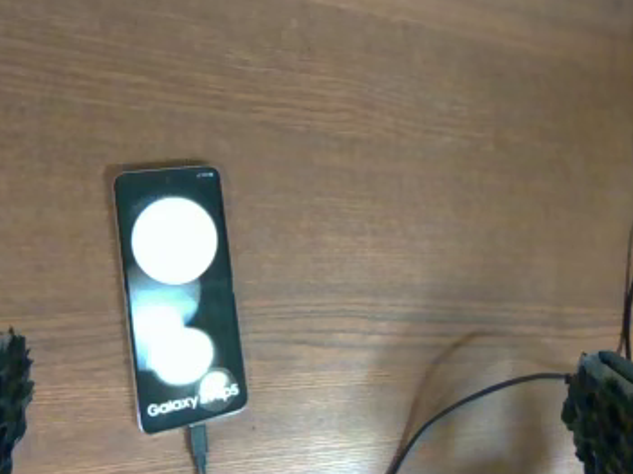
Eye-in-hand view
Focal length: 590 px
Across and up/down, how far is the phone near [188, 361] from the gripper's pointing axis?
0.079m left and 0.207m down
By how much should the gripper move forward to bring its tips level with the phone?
0.216m
